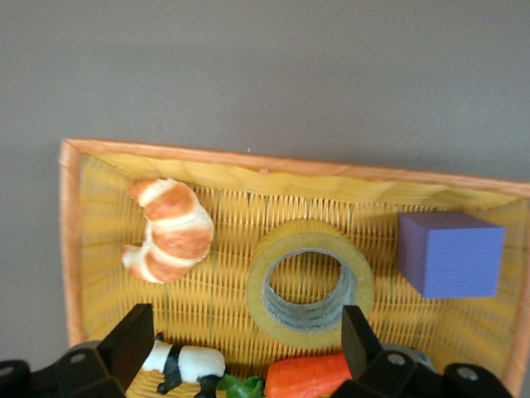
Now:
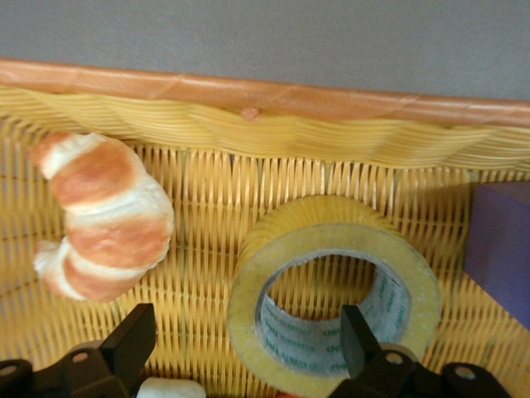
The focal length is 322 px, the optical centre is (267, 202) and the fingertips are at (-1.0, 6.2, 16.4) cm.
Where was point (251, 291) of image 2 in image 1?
[261, 273]
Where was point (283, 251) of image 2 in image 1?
[281, 249]
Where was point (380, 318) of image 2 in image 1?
[342, 297]
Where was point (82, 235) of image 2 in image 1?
[164, 238]
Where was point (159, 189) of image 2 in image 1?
[206, 213]
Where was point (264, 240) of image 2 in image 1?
[269, 244]
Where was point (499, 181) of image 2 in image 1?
[414, 211]
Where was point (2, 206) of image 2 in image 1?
[105, 222]
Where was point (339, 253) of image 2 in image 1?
[312, 250]
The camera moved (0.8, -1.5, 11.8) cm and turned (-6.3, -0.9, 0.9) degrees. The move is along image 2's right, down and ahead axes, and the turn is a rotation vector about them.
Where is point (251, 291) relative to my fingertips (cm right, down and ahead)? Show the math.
In image 1: (261, 273)
Lens distortion: small
Without the rotation = (261, 273) rotated by (6.3, 0.9, -0.9) degrees = (267, 237)
Parallax in y = 237 - 291 = -54 px
Pixels from centre = 237 - 202 = 35 px
Depth = (focal length * move down - pixels from centre * move ahead) / parallax = (322 * (-1.5) - 35 * 11.8) / (-54) = (-483 - 413) / (-54) = -896 / (-54) = 16.6 cm
Right of the camera = (x - centre x) * depth / focal length = (251 - 267) * 16.6 / 322 = -0.8 cm
Down from the camera = (y - centre y) * depth / focal length = (291 - 202) * 16.6 / 322 = 4.6 cm
Offset = (right, down, depth) - fingertips = (-0.8, 4.6, 16.6) - (-1.0, 6.2, 16.4) = (0.2, -1.6, 0.2) cm
Between the fingers? maybe
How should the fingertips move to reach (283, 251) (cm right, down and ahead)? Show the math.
In image 1: (281, 249)
Lens distortion: small
Without the rotation = (281, 249) rotated by (6.3, 0.9, -0.9) degrees = (286, 213)
Parallax in y = 213 - 251 = -38 px
Pixels from centre = 213 - 202 = 11 px
Depth = (focal length * move down - pixels from centre * move ahead) / parallax = (322 * (-1.5) - 11 * 11.8) / (-38) = (-483 - 129.8) / (-38) = -612.8 / (-38) = 16.1 cm
Right of the camera = (x - centre x) * depth / focal length = (283 - 267) * 16.1 / 322 = 0.8 cm
Down from the camera = (y - centre y) * depth / focal length = (251 - 202) * 16.1 / 322 = 2.5 cm
Offset = (right, down, depth) - fingertips = (0.8, 2.5, 16.1) - (-1.0, 6.2, 16.4) = (1.8, -3.7, -0.3) cm
Between the fingers? no
